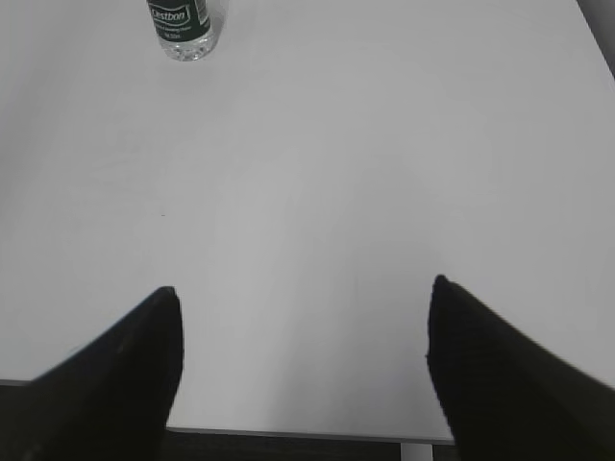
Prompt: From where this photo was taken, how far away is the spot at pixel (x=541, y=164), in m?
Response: I'd estimate 0.428 m.

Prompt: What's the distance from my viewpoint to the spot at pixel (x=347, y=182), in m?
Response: Its depth is about 0.419 m.

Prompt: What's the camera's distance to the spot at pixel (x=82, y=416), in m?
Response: Roughly 0.072 m.

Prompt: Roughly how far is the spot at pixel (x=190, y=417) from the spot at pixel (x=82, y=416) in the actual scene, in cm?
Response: About 26.3 cm apart.

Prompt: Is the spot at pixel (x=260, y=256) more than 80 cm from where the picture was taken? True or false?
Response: false

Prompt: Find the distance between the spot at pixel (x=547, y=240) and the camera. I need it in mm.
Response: Maybe 382 mm.

